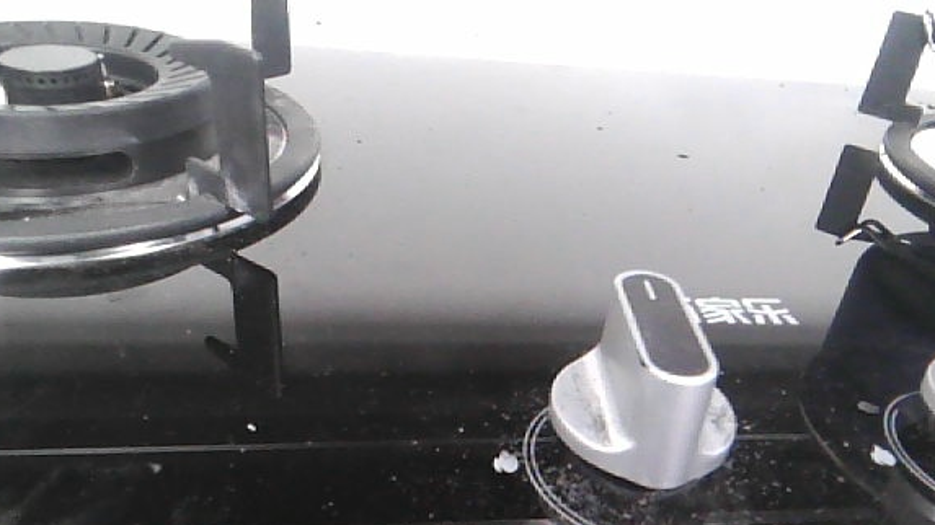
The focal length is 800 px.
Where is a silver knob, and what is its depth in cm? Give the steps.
Position in the image: (640, 408)
Endpoints: (608, 471), (697, 323)
Size in the image = √((697 − 608)² + (471 − 323)²) = 173 px
Actual size ≈ 3.7 cm
Distance = focal length × actual size ÷ size in the image = 800 × 3.7 ÷ 173 = 17.1 cm
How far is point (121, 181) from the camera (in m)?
0.27
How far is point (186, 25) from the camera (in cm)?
49.8
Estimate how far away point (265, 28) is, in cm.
36.0
